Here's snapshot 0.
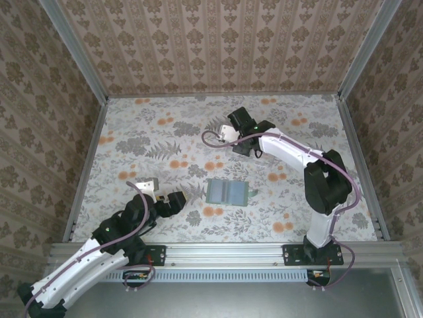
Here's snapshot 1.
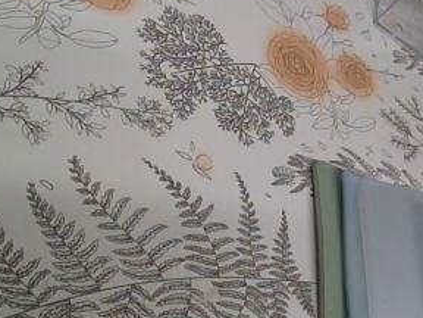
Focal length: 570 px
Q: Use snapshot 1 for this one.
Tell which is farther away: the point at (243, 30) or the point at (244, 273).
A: point at (243, 30)
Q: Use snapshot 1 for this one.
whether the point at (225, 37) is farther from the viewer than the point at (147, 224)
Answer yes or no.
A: Yes
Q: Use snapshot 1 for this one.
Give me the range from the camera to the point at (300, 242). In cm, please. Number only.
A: 25.6
